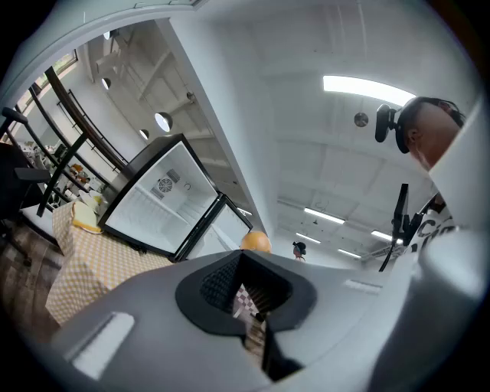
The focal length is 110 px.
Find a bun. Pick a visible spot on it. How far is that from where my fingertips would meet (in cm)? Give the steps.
Where the fingertips would meet: at (252, 248), depth: about 11.0 cm
Bun: at (255, 242), depth: about 21.6 cm
Ahead = object depth - fingertip depth = 21.6 - 11.0 = 10.6 cm
Right of the fingertips: about 1.4 cm
Down from the fingertips: about 3.9 cm
Total distance = sqrt(ahead^2 + right^2 + down^2) = sqrt(10.6^2 + 1.4^2 + 3.9^2) = 11.4 cm
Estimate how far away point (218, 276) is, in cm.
7.3
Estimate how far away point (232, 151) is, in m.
1.841
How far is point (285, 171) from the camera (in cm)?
354.4
